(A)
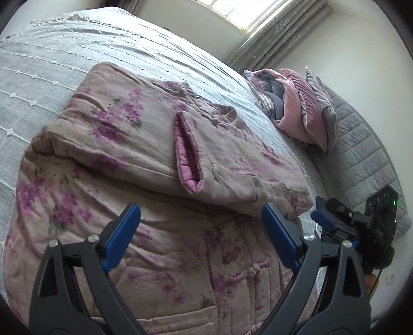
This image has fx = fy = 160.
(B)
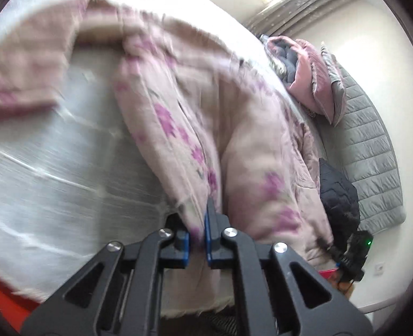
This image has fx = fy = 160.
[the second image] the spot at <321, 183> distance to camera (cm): 66
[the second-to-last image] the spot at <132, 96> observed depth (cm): 19
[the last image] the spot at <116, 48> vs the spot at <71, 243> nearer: spot at <71, 243>
